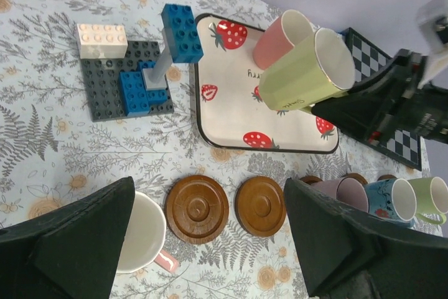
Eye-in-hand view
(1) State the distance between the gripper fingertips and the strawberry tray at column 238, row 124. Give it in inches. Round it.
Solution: 15 inches
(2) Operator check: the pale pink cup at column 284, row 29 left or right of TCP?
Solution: right
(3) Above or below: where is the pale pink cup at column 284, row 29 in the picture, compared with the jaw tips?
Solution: above
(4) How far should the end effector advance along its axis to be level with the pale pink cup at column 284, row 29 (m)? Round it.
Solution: 0.38 metres
